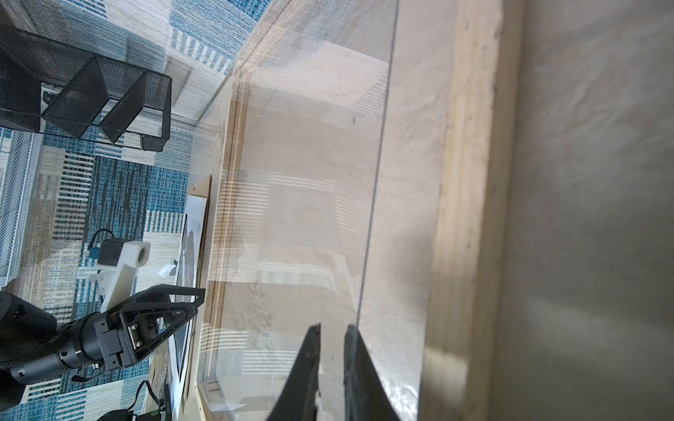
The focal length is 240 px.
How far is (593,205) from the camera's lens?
0.065 metres

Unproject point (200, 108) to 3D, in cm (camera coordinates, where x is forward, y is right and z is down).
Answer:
(71.5, -40.2, -28.0)

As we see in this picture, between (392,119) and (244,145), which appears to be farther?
(244,145)

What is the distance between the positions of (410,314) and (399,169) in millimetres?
63

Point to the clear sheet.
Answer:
(309, 182)

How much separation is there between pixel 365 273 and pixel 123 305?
0.351 m

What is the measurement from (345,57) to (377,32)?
1.08 inches

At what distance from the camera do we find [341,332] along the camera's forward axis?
5.42 inches

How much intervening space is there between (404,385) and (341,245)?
2.82 inches

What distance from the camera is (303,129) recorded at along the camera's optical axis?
7.75 inches

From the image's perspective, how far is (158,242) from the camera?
830mm

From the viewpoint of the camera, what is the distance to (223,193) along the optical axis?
329 mm

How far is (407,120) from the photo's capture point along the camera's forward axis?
4.60 inches

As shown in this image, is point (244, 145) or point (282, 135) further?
point (244, 145)

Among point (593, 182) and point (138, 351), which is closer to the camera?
point (593, 182)

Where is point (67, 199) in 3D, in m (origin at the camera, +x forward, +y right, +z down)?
(0.692, -0.782, -0.024)

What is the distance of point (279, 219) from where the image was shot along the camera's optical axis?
8.41 inches

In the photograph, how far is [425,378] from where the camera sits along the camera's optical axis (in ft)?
0.244
